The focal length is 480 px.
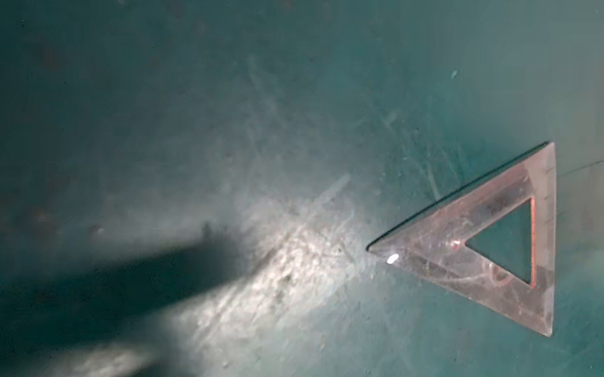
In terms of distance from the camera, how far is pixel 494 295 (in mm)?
164

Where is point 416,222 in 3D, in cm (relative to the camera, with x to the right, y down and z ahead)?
(3.4, 1.0, 13.7)

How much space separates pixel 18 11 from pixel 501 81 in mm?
116

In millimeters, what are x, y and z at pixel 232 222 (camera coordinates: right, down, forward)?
(-13, 7, 111)

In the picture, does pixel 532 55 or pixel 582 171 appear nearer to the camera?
pixel 532 55

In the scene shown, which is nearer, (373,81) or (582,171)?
(373,81)

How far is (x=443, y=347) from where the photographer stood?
0.156 m

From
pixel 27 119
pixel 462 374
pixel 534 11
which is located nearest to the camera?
pixel 27 119

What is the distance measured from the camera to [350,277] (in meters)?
0.130

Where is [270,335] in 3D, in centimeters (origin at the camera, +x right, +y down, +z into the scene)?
(-0.6, 3.4, 12.2)

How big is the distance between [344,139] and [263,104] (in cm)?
2.2

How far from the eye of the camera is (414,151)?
0.432ft

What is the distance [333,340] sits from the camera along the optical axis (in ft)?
0.432

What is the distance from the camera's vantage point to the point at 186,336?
11.2 cm

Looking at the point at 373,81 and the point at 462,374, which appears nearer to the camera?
the point at 373,81

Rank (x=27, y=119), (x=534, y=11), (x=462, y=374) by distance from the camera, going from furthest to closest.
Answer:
(x=462, y=374), (x=534, y=11), (x=27, y=119)

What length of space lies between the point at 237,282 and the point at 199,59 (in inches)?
1.77

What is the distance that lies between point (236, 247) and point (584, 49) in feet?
0.456

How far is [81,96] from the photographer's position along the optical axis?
9.4 centimetres

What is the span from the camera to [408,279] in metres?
0.141

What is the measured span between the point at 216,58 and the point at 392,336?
88mm

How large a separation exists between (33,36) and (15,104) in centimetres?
1.0

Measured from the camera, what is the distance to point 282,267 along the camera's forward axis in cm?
11.9
